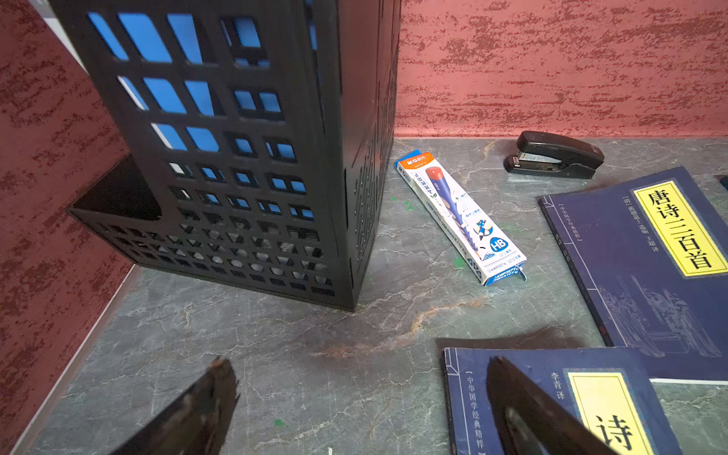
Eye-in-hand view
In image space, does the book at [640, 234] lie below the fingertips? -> no
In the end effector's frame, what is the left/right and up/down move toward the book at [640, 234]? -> 11.3in to the right; 1.5in down
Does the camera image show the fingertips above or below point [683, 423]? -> above
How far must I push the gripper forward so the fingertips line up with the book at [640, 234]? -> 6.6in
